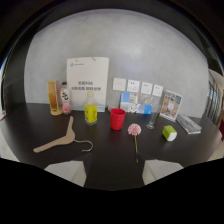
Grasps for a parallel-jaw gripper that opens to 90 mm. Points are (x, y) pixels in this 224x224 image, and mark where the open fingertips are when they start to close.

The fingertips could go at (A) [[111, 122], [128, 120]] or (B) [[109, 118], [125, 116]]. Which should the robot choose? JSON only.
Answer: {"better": "B", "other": "slips"}

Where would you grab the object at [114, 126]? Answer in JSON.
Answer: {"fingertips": [[108, 115], [126, 118]]}

